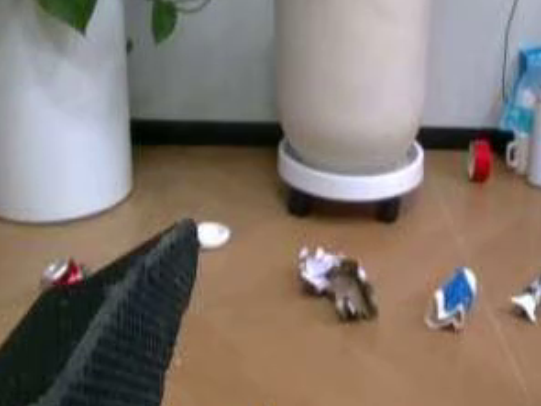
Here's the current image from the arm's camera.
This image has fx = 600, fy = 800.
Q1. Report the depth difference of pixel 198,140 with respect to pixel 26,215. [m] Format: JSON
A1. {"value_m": 0.47}

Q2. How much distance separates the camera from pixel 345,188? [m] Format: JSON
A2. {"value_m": 1.46}

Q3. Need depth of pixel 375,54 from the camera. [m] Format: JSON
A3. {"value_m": 1.38}

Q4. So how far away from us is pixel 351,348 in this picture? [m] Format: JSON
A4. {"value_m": 1.10}

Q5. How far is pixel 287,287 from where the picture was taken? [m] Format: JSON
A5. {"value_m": 1.29}

